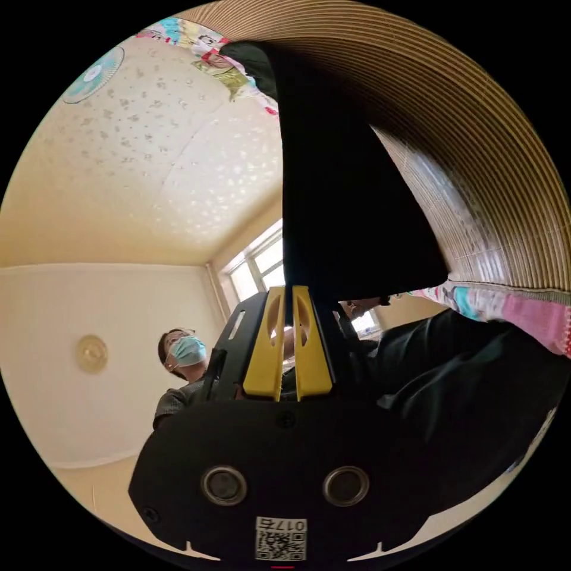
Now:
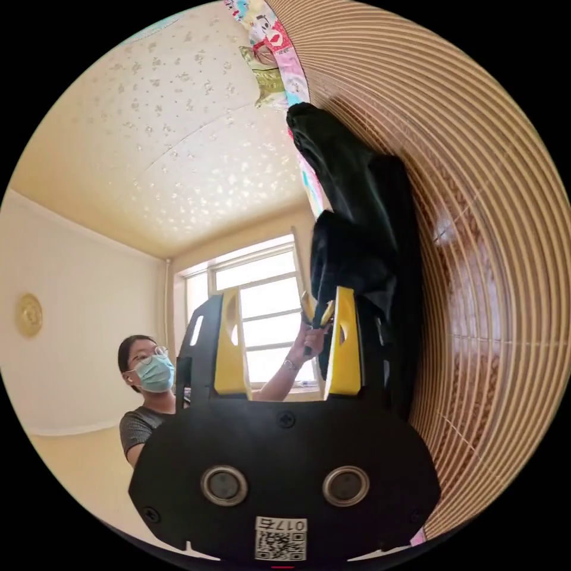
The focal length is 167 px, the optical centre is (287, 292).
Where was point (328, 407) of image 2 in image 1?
on the gripper
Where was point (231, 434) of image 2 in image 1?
on the gripper
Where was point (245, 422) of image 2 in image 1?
on the gripper
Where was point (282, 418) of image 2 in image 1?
on the gripper
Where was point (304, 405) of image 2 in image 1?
on the gripper
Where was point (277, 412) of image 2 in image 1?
on the gripper
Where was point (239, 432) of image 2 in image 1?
on the gripper
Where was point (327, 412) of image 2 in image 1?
on the gripper
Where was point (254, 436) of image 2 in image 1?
on the gripper
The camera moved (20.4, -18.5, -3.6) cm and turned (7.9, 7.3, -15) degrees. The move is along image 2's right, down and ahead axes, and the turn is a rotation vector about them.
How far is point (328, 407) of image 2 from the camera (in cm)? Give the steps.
Same point in image 1: it moves with the camera, so can't triangulate
Depth: about 4.7 cm
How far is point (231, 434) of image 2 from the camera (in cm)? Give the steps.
Same point in image 1: it moves with the camera, so can't triangulate
Depth: about 3.9 cm
